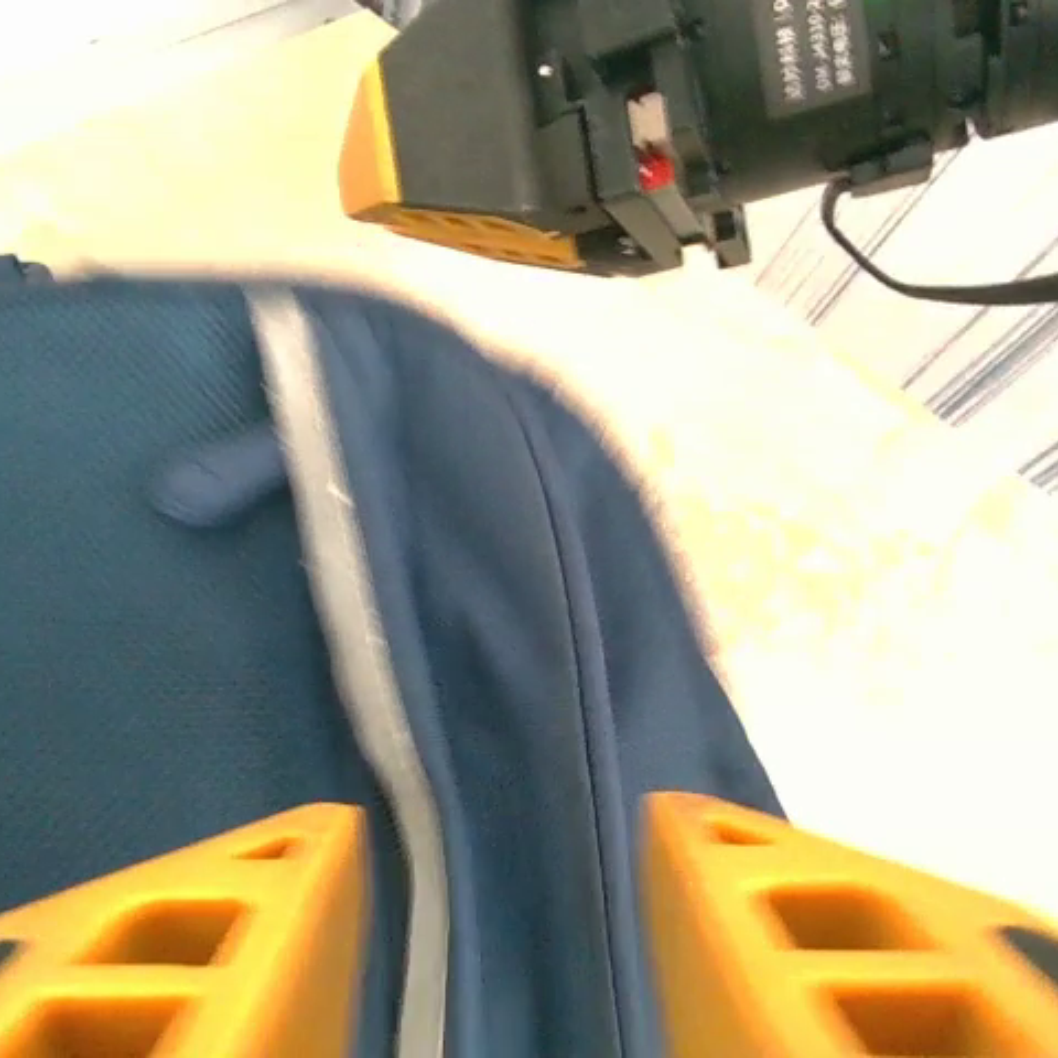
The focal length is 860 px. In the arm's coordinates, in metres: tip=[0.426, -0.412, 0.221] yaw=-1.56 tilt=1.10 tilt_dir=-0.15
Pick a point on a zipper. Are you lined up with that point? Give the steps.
Zipper: pixel (333, 549)
Where the gripper would land if lowered straight down: (290, 1015)
Error right in the picture ≈ -0.015 m (measured parallel to the ground, though from here the point appears right of the landing spot)
Error up in the picture ≈ 0.088 m
Picture right, in the arm's axes = (cos(yaw), sin(yaw)) = (cos(-1.56), sin(-1.56)) = (0.011, -1.000)
Picture up, in the arm's axes = (-sin(yaw), cos(yaw)) = (1.000, 0.011)
Move = error right × picture right + error up × picture up = -0.015 × (0.011, -1.000) + 0.088 × (1.000, 0.011) = (0.088, 0.016) m
New position = tip + move = (0.426, -0.412) + (0.088, 0.016) = (0.514, -0.396) m
Length of the move = √(0.088² + 0.016²) = 0.089 m
Lined up (within 0.02 m)? 0.089 ≥ 0.02, so no
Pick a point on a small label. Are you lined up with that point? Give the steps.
Small label: pixel (814, 49)
Where the gripper would land if lowered straight down: (290, 1015)
Error right in the picture ≈ 0.058 m
Error up in the picture ≈ 0.153 m
Picture right, in the arm's axes = (cos(yaw), sin(yaw)) = (cos(-1.56), sin(-1.56)) = (0.011, -1.000)
Picture up, in the arm's axes = (-sin(yaw), cos(yaw)) = (1.000, 0.011)
Move = error right × picture right + error up × picture up = 0.058 × (0.011, -1.000) + 0.153 × (1.000, 0.011) = (0.154, -0.056) m
New position = tip + move = (0.426, -0.412) + (0.154, -0.056) = (0.580, -0.468) m
Length of the move = √(0.154² + (-0.056)²) = 0.164 m
Lined up (within 0.02 m)? 0.164 ≥ 0.02, so no
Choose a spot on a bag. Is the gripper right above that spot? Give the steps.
Bag: pixel (84, 596)
Where the gripper would land if lowered straight down: (290, 1015)
Error right in the picture ≈ -0.070 m
Error up in the picture ≈ 0.076 m
Picture right, in the arm's axes = (cos(yaw), sin(yaw)) = (cos(-1.56), sin(-1.56)) = (0.011, -1.000)
Picture up, in the arm's axes = (-sin(yaw), cos(yaw)) = (1.000, 0.011)
Move = error right × picture right + error up × picture up = -0.070 × (0.011, -1.000) + 0.076 × (1.000, 0.011) = (0.075, 0.071) m
New position = tip + move = (0.426, -0.412) + (0.075, 0.071) = (0.501, -0.341) m
Length of the move = √(0.075² + 0.071²) = 0.103 m
Lined up (within 0.02 m)? 0.103 ≥ 0.02, so no
